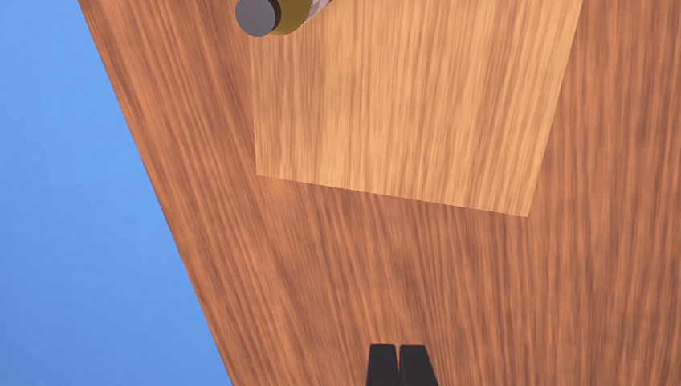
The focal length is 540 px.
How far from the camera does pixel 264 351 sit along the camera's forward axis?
2.537ft

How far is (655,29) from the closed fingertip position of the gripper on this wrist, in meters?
0.442

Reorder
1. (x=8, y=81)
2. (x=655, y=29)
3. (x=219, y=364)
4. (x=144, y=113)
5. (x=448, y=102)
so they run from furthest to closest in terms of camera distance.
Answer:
(x=219, y=364) → (x=8, y=81) → (x=144, y=113) → (x=448, y=102) → (x=655, y=29)

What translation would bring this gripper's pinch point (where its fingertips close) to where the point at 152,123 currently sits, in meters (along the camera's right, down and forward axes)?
(-0.229, -0.121, 0.493)

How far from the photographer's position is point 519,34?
47.6cm

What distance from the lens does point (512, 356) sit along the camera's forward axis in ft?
2.182

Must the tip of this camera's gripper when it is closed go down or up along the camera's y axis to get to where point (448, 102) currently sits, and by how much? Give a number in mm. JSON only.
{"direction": "up", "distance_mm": 128}

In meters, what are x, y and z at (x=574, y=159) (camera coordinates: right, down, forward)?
(0.225, -0.032, 0.522)

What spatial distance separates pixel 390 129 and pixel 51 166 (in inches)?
51.35

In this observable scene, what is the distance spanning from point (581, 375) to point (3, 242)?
5.772 feet

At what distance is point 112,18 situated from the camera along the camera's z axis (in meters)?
0.567

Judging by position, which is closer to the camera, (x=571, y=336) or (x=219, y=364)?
(x=571, y=336)

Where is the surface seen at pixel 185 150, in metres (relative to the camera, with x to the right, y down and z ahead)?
(-0.180, -0.049, 0.630)

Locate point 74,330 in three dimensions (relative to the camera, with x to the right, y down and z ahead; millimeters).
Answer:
(-929, 478, 1892)

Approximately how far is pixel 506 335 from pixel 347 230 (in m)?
0.231

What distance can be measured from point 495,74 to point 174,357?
1.646 metres

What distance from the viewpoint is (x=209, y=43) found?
0.554 meters

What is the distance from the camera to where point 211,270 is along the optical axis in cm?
71.8

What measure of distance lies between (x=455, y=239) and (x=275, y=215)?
21.1cm

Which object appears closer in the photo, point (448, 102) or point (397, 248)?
point (448, 102)

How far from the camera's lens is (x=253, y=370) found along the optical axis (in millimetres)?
800

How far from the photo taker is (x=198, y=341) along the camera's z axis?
1.757 meters

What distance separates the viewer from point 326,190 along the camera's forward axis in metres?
0.610

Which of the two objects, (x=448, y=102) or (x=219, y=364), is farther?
(x=219, y=364)

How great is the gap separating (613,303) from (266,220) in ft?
1.320

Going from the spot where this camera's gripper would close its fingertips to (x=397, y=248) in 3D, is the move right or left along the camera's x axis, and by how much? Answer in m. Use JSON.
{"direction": "right", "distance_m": 0.053}

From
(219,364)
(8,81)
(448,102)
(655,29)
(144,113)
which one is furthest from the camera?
(219,364)
